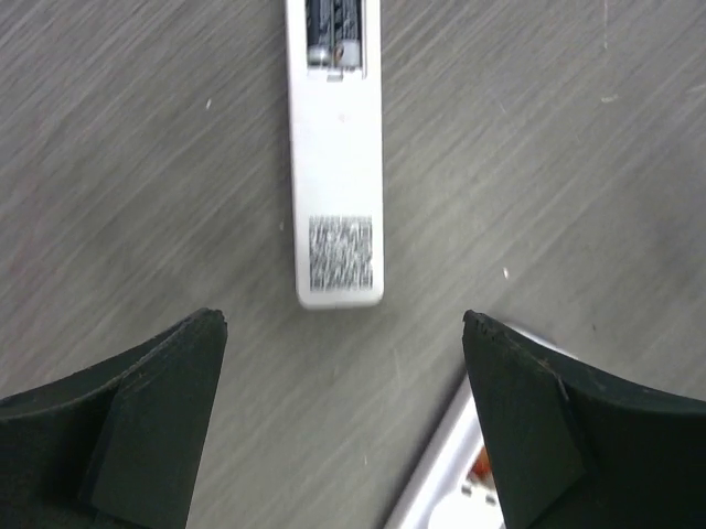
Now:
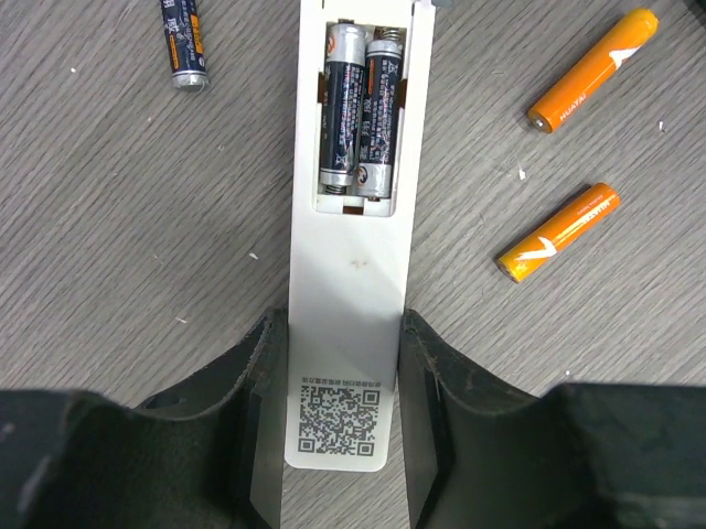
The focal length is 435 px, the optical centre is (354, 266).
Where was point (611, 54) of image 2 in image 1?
out of view
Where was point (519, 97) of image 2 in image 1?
out of view
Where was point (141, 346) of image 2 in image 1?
out of view
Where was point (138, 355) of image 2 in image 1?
out of view
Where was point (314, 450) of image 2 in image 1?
moved
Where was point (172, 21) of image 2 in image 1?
out of view
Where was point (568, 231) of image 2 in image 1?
out of view
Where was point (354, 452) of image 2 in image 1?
moved
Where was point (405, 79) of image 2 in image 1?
out of view
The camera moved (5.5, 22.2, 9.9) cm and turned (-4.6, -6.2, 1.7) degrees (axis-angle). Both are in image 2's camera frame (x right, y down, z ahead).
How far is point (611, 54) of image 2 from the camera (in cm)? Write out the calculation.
In image 1: out of view, so can't triangulate
Depth by eye ≈ 13.1 cm
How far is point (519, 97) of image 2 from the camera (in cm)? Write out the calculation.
In image 1: out of view, so can't triangulate
Depth by eye ≈ 14.1 cm
